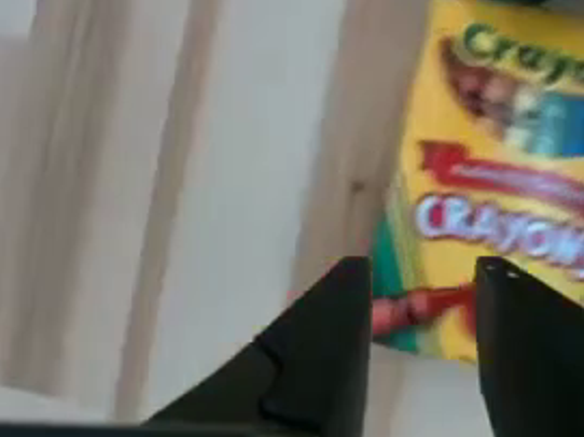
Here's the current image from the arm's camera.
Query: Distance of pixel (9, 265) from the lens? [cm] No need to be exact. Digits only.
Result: 21
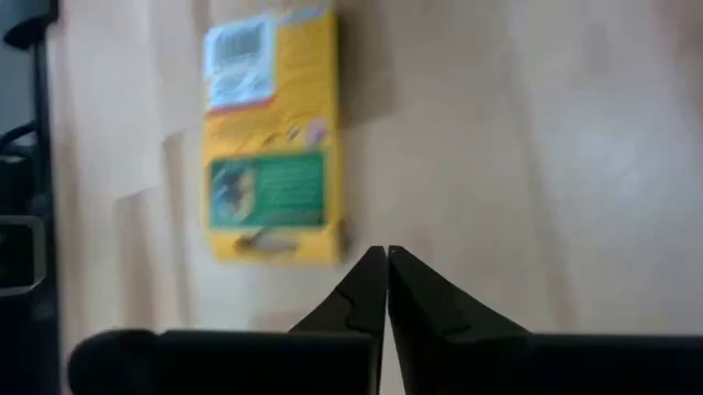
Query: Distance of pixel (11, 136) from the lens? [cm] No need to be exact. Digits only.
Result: 24
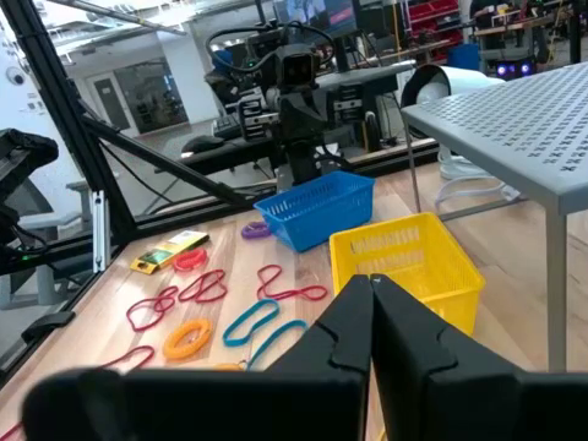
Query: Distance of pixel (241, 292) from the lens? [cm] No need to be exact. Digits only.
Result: 49
